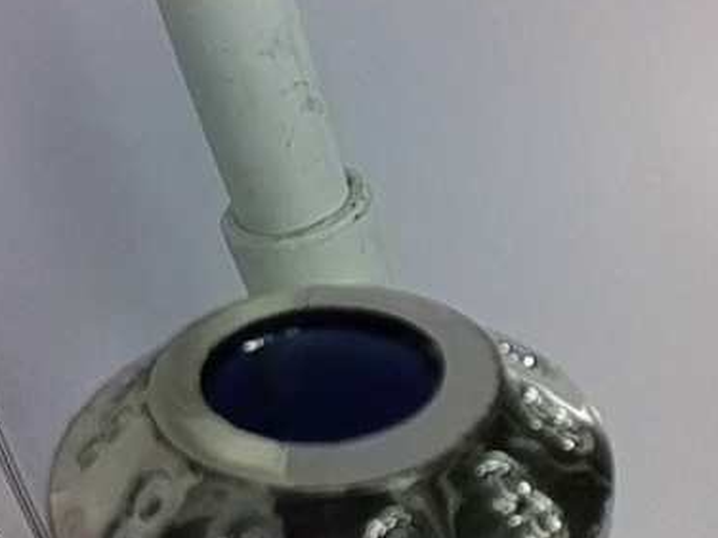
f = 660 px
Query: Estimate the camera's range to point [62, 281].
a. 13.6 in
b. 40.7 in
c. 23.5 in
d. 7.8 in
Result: c
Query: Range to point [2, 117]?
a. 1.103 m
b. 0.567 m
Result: b
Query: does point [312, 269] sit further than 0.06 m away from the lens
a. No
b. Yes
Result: b
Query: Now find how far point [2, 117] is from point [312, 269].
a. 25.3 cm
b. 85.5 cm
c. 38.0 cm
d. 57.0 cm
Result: d
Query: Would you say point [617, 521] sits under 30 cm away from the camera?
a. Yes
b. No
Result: b
